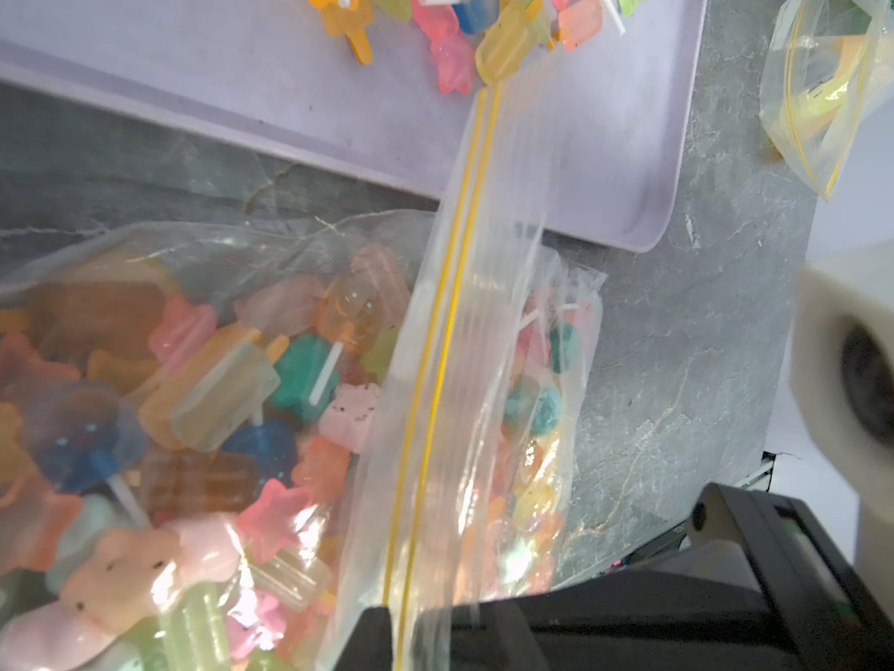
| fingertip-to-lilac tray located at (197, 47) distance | 13.6 cm |
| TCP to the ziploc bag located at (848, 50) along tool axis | 30.7 cm |
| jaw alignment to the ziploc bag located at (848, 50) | 28.3 cm right and 12.7 cm up |
